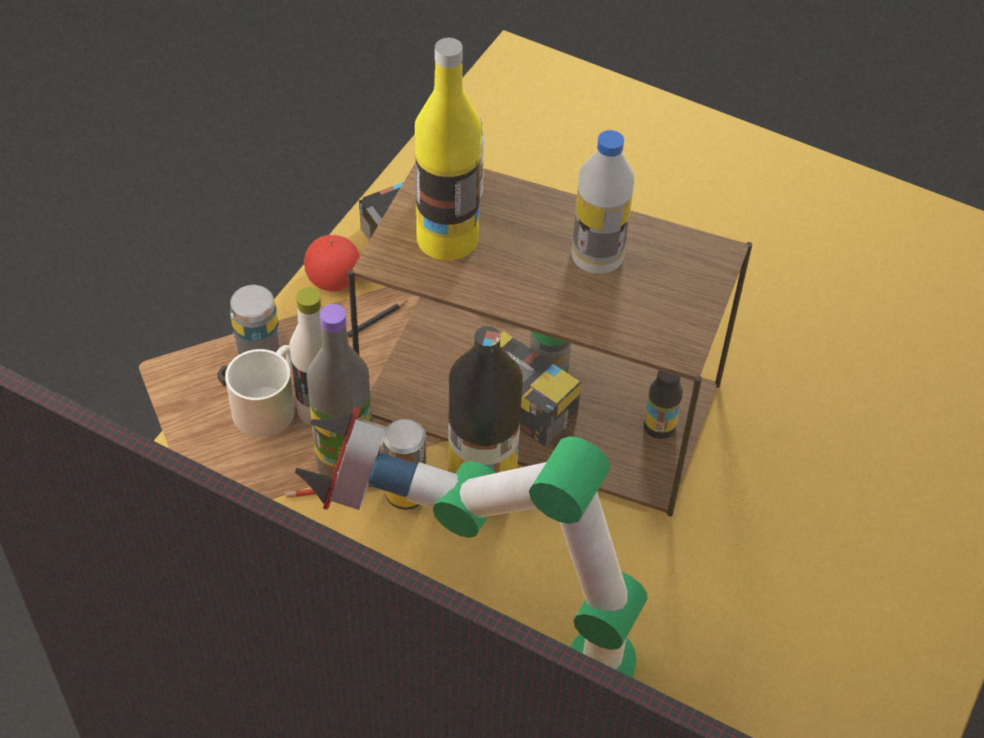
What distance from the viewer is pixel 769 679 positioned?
1.89 metres

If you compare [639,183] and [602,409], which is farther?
[639,183]

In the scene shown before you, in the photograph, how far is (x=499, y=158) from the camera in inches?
95.74

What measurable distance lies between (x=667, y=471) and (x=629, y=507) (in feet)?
0.24

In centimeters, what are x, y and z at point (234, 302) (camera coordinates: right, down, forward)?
(-34.6, -9.0, 210.7)

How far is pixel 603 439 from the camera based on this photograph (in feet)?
6.87

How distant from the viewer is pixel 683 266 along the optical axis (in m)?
1.92

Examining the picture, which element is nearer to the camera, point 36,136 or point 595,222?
point 595,222

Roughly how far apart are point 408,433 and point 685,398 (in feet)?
1.38

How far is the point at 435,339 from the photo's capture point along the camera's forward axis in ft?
7.20

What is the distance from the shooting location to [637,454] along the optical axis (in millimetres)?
2080

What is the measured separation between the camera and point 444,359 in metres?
2.17

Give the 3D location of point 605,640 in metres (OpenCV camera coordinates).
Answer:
(0.128, 0.305, 1.765)

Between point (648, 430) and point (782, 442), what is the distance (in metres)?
0.18

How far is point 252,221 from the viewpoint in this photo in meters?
3.29

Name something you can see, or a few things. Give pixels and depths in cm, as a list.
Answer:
- bottle (335, 385): 189.2 cm

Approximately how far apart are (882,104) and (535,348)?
1773mm

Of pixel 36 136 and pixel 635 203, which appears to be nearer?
pixel 635 203
